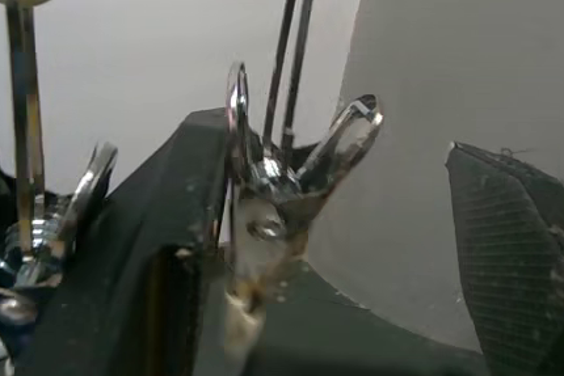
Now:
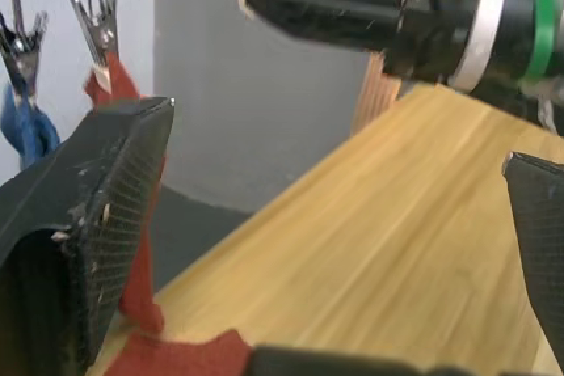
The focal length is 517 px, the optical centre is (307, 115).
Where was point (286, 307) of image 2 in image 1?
out of view
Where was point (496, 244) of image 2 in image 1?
out of view
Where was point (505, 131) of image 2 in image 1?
out of view
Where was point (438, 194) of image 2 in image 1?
out of view
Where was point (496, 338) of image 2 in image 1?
out of view
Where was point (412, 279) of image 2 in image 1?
out of view
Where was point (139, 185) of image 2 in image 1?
on the gripper
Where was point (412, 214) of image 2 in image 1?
out of view
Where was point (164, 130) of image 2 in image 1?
on the gripper
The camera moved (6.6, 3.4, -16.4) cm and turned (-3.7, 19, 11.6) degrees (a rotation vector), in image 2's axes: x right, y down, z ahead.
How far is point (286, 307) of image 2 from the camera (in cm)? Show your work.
Match in image 1: out of view, so can't triangulate
Depth by eye ≈ 37.9 cm
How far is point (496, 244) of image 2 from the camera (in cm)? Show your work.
Match in image 1: out of view, so can't triangulate
Depth by eye ≈ 42.7 cm
